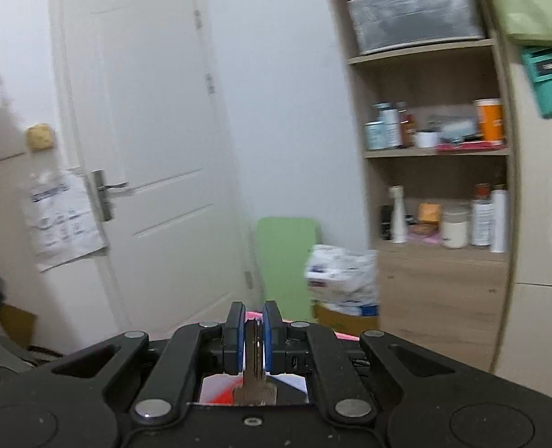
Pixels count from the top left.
camera range to point column 268, row 13 - 1.40m
point column 220, row 288 ↔ the thin silver key seen at column 256, row 367 distance - 1.70m
the thin silver key seen at column 256, row 367 or point column 430, row 241 farther away - point column 430, row 241
Distance (point column 430, row 241, point column 32, row 267) - 1.41m
larger camera distance point column 181, row 255 or point column 272, row 267 - point column 272, row 267
distance from camera to point column 220, row 288 - 1.76m
straight-line distance point column 268, row 13 to point column 48, row 196 - 1.26m
